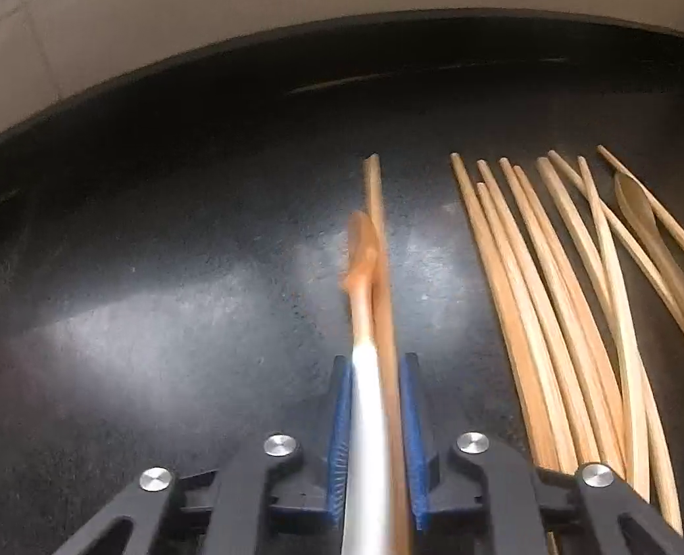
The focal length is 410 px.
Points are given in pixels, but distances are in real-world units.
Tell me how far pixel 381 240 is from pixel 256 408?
80 mm

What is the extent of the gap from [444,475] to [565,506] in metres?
0.026

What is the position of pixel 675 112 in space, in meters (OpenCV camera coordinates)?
(0.274, -0.136, 0.228)

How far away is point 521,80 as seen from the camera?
9.47 inches

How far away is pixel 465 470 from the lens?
0.230 feet

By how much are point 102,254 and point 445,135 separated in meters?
0.184

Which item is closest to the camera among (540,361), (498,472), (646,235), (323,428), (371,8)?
(498,472)

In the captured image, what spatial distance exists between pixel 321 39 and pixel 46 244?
201 mm

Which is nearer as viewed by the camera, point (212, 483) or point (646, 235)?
point (212, 483)

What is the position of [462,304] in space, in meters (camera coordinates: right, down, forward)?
(0.044, 0.010, 0.143)

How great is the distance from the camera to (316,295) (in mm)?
150

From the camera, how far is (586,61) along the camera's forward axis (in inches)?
10.58

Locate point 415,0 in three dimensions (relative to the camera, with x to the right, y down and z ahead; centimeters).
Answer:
(4.6, -18.5, 22.1)

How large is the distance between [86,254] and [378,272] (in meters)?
0.140

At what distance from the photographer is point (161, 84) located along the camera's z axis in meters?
0.209

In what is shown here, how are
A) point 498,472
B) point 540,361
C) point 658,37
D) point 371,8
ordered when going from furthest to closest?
point 658,37
point 371,8
point 540,361
point 498,472

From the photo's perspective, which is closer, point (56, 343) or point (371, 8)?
point (56, 343)

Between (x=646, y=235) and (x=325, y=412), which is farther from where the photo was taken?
(x=646, y=235)

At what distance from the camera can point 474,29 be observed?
236 mm

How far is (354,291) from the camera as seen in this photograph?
141mm

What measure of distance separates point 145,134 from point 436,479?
24.4 centimetres

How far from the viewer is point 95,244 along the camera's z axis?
173mm

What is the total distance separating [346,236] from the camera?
0.165m
